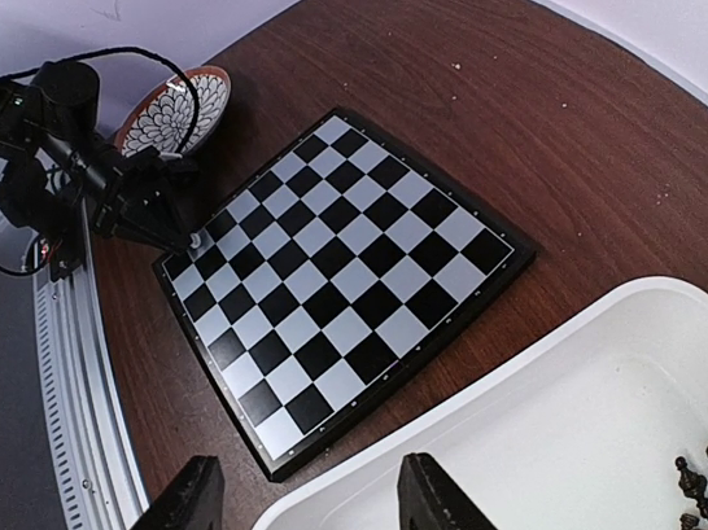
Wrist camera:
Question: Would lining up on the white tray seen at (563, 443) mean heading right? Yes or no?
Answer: yes

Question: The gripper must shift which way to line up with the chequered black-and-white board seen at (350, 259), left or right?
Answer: right

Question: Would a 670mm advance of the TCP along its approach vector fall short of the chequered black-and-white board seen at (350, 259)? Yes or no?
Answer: no

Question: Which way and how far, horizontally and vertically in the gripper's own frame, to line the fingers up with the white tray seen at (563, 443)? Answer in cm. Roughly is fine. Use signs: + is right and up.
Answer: (18, -15)

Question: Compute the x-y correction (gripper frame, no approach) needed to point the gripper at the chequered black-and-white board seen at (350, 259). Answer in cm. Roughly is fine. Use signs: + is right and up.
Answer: (4, -8)

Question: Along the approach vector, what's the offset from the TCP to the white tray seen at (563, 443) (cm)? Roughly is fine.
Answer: 11

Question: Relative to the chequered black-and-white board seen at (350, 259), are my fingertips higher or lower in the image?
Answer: lower

